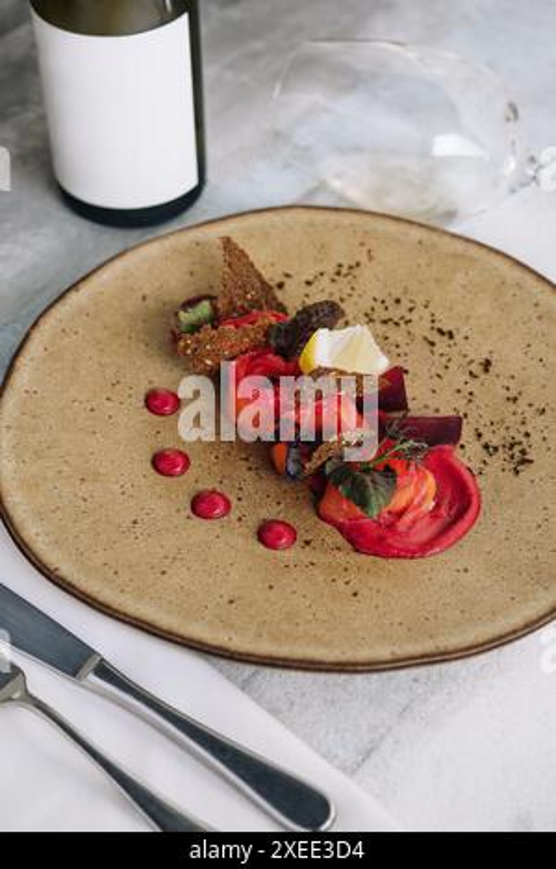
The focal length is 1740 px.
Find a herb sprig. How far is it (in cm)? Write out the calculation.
Position in the image: (373, 475)
Edges: (341, 493), (425, 443)
Size in pixels = sqrt((425 - 341)^2 + (493 - 443)^2) = 98 px
True size ≈ 3.5 cm
Distance from the camera = focal length * true size / size in pixels = 1740 * 3.5 / 98 = 62.1 cm
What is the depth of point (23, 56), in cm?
95.8
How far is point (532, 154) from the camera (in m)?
0.88
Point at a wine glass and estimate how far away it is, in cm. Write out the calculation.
Position in the image: (397, 130)
Edges: (273, 100), (545, 165)
Size in pixels = sqrt((545 - 273)^2 + (165 - 100)^2) = 280 px
True size ≈ 14.0 cm
Distance from the camera = focal length * true size / size in pixels = 1740 * 14.0 / 280 = 87.0 cm
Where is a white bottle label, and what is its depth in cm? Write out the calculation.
Position in the image: (121, 113)
Edges: (95, 36), (149, 206)
Size in pixels = sqrt((149 - 95)^2 + (206 - 36)^2) = 178 px
True size ≈ 8.0 cm
Distance from the camera = focal length * true size / size in pixels = 1740 * 8.0 / 178 = 78.2 cm
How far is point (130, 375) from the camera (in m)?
0.71
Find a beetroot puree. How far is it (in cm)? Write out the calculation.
Position in the image: (423, 527)
Edges: (358, 551), (475, 484)
Size in pixels = sqrt((475 - 358)^2 + (551 - 484)^2) = 135 px
True size ≈ 5.0 cm
Distance from the camera = focal length * true size / size in pixels = 1740 * 5.0 / 135 = 64.4 cm
